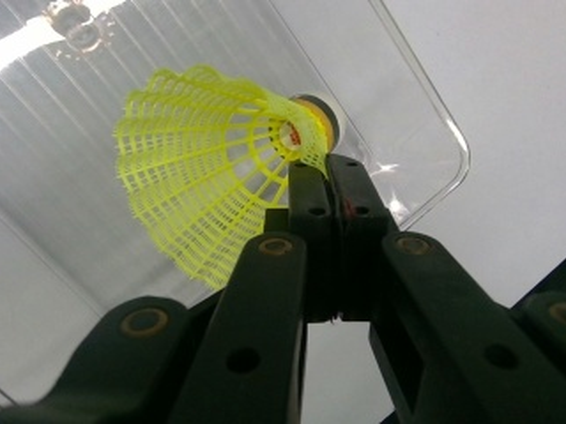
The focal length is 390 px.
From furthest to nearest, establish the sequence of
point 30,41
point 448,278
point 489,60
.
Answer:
point 489,60
point 30,41
point 448,278

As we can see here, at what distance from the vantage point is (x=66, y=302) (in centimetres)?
17.9

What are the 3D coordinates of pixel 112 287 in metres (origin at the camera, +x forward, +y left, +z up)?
(0.182, 0.079, -0.035)

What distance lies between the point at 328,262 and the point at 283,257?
0.053ft

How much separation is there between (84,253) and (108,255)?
1.0cm

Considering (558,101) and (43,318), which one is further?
(558,101)

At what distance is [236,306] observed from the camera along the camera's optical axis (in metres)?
0.063

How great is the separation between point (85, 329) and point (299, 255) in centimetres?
14.9

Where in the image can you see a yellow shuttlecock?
[193, 189]

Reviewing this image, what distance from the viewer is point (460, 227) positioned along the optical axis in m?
0.216

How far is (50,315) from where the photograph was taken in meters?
0.179

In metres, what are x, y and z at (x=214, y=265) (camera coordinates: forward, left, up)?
(0.151, 0.026, -0.021)

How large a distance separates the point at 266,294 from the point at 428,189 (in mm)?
167

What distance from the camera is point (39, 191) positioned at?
17.1cm

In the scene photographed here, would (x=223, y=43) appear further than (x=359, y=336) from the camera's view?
No

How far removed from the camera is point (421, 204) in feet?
0.685

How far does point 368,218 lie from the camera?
0.283 feet

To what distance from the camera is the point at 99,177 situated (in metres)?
0.174
